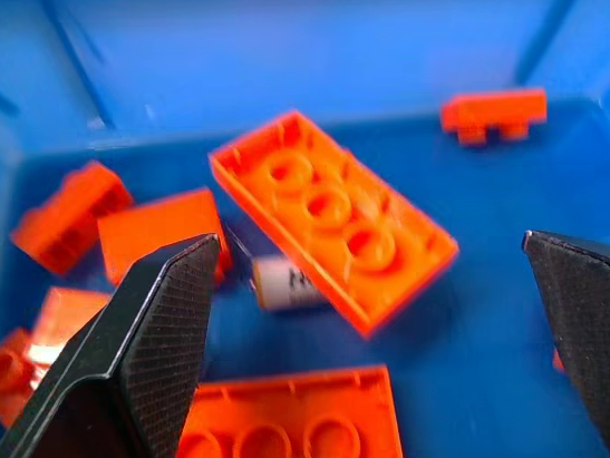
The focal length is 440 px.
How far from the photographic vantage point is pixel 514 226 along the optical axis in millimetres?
142

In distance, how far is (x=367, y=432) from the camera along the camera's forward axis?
102 millimetres

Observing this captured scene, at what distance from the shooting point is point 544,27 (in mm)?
140

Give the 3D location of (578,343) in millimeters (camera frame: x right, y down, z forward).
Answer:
(52, 22, 83)

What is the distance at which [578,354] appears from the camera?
8.3cm

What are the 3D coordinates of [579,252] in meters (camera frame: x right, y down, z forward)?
(0.052, 0.004, 0.082)

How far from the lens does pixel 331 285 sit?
106mm

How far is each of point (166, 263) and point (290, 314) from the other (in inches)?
2.06

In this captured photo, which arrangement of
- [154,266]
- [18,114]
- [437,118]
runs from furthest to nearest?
[437,118], [18,114], [154,266]

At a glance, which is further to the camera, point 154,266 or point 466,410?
point 466,410

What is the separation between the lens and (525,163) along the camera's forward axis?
0.505 feet

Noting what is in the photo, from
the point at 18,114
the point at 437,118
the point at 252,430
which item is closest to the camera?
the point at 252,430

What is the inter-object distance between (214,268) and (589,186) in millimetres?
131

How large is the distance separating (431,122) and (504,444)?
4.14 inches

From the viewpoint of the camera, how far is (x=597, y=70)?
15.8cm

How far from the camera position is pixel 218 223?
0.124 metres

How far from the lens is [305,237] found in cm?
11.6

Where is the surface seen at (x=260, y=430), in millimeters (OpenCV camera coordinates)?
(-10, 45, 98)

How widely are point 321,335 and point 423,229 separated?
4.0 centimetres

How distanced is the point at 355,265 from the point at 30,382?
8.1cm

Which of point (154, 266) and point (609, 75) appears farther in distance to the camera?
point (609, 75)

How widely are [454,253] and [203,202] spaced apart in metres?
0.070

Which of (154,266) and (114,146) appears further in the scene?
(114,146)
